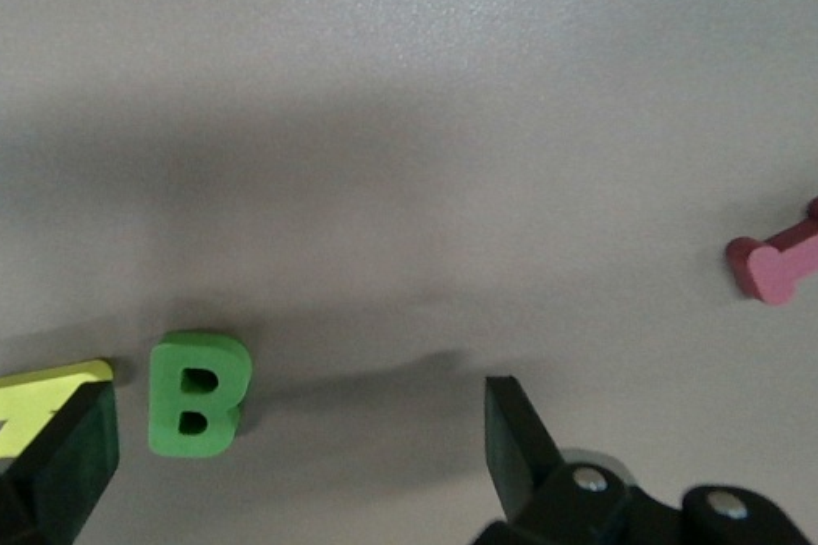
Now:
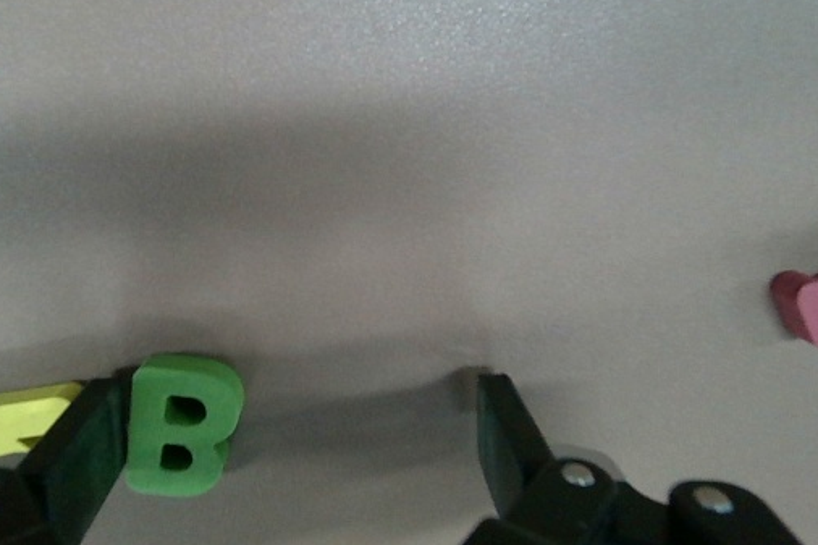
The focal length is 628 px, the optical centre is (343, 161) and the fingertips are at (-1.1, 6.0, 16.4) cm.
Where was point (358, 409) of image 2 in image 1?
[355, 375]
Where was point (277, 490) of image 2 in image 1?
[284, 450]
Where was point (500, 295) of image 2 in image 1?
[480, 267]
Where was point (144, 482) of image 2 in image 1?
[165, 446]
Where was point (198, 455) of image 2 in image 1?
[212, 420]
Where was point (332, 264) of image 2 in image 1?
[326, 245]
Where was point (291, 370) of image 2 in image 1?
[294, 341]
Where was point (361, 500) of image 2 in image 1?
[362, 458]
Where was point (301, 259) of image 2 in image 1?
[298, 241]
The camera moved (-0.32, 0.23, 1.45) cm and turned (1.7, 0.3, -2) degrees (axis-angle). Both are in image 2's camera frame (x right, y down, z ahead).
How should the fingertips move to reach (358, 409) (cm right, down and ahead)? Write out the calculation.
In image 1: (355, 375)
Lens distortion: small
Corrected for the turn = (355, 375) rotated by (-1.7, -0.3, 2) degrees = (344, 396)
Disparity in x = 344 − 358 = -14 px
Pixels from centre = 344 − 343 = 1 px
Depth = (focal length × move right − pixels from centre × move ahead) ÷ disparity = (628 × (-0.32) − 1 × 1.45) ÷ (-14) = (-200.96 − 1.45) ÷ (-14) = -202.41 ÷ (-14) = 14.5 cm
Right of the camera = (x − centre x) × depth ÷ focal length = (358 − 343) × 14.5 ÷ 628 = 0.3 cm
Down from the camera = (y − centre y) × depth ÷ focal length = (409 − 161) × 14.5 ÷ 628 = 5.7 cm
Offset = (right, down, depth) − fingertips = (0.3, 5.7, 14.5) − (-1.1, 6.0, 16.4) = (1.4, -0.3, -1.9) cm
Between the fingers? yes
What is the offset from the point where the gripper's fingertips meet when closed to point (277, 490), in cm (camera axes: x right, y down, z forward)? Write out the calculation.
In image 1: (284, 450)
Lens distortion: small
Corrected for the turn = (284, 450) rotated by (-1.7, -0.3, 2) degrees = (269, 471)
Disparity in y = 471 − 490 = -19 px
Pixels from centre = 471 − 161 = 310 px
Depth = (focal length × move down − pixels from centre × move ahead) ÷ disparity = (628 × 0.23 − 310 × 1.45) ÷ (-19) = (144.44 − 449.5) ÷ (-19) = -305.06 ÷ (-19) = 16.1 cm
Right of the camera = (x − centre x) × depth ÷ focal length = (277 − 343) × 16.1 ÷ 628 = -1.7 cm
Down from the camera = (y − centre y) × depth ÷ focal length = (490 − 161) × 16.1 ÷ 628 = 8.4 cm
Offset = (right, down, depth) − fingertips = (-1.7, 8.4, 16.1) − (-1.1, 6.0, 16.4) = (-0.6, 2.4, -0.3) cm
Between the fingers? no
